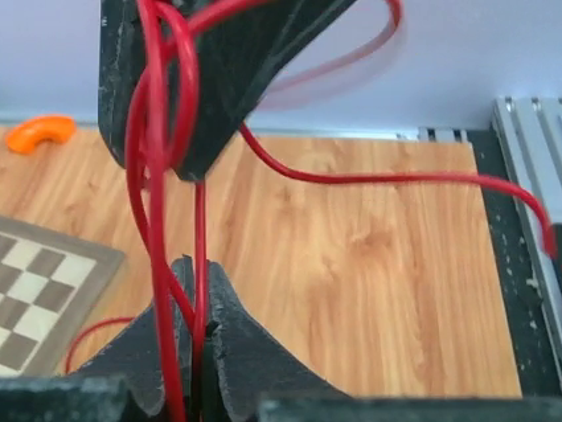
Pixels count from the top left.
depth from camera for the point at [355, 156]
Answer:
Roughly 67.4 centimetres.
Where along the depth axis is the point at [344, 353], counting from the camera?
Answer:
It's roughly 49.9 centimetres from the lens.
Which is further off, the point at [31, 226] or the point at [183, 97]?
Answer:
The more distant is the point at [31, 226].
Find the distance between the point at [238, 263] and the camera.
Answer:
I'd estimate 56.3 centimetres.
